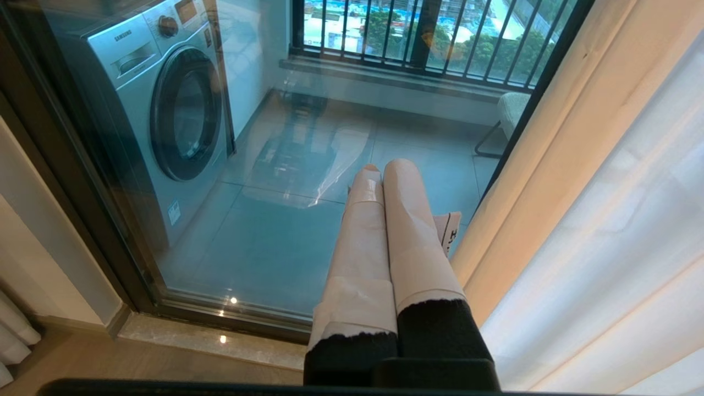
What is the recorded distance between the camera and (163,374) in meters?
1.100

